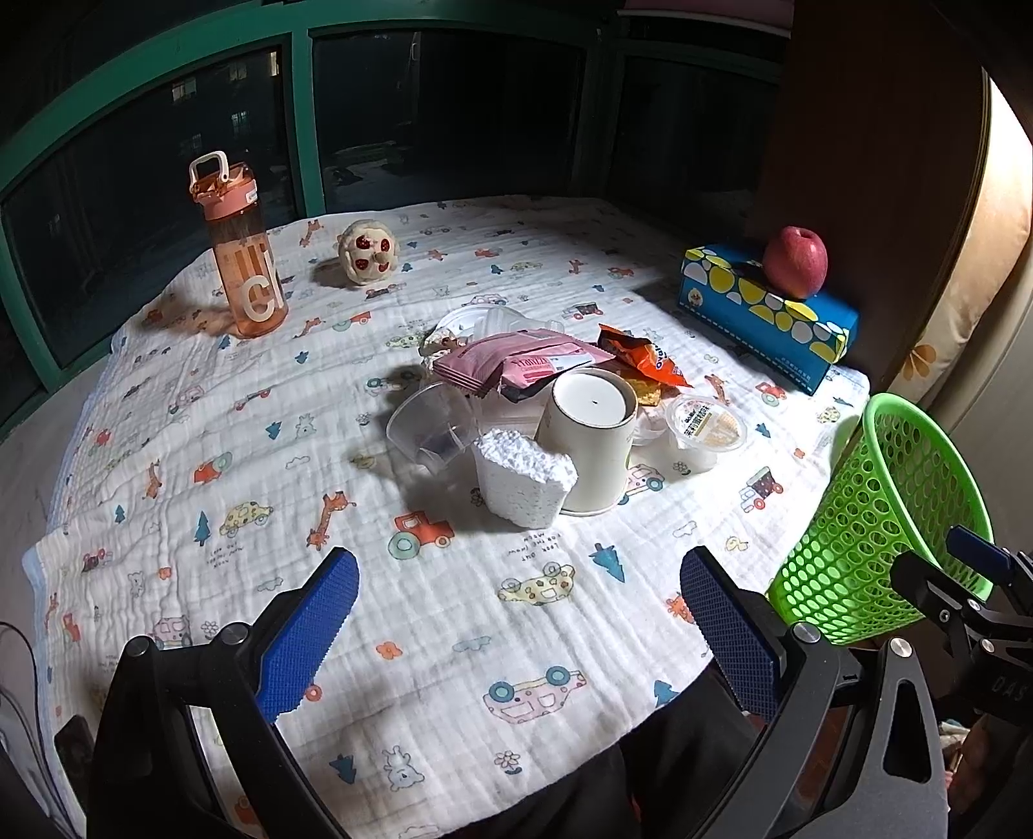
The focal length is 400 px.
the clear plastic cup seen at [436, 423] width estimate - 5.9 cm
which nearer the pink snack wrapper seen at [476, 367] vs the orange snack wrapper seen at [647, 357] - the pink snack wrapper
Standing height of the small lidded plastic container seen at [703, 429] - 3.7 cm
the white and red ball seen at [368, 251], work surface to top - 8.2 cm
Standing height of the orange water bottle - 20.3 cm
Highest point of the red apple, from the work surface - 16.1 cm
